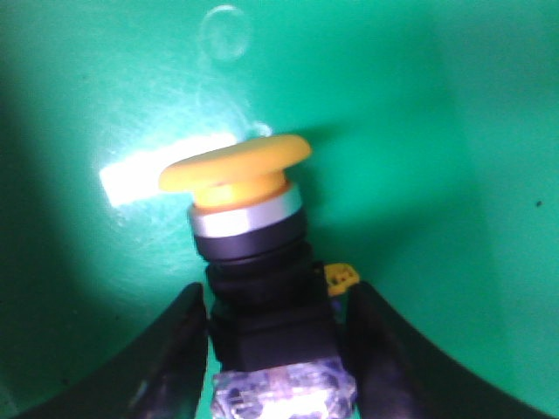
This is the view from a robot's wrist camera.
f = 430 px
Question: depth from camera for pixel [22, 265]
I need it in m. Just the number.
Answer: 0.134

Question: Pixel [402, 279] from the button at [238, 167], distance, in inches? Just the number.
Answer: 2.8

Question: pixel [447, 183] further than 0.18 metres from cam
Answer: no

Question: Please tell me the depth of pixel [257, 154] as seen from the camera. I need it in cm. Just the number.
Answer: 9.3

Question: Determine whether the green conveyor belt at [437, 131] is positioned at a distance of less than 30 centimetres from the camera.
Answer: yes

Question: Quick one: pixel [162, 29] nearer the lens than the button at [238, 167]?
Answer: no

